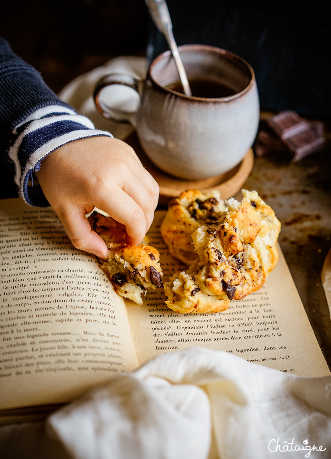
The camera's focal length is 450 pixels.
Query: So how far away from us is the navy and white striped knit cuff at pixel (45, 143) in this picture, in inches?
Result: roughly 10.9 inches
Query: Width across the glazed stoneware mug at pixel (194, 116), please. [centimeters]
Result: roughly 11.6 centimeters
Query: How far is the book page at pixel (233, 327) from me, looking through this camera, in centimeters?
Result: roughly 28.1 centimeters
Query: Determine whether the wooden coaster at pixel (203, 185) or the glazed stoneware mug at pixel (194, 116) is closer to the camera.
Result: the glazed stoneware mug
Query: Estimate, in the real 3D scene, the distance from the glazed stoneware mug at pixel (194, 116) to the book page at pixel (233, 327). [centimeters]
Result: roughly 13.9 centimeters
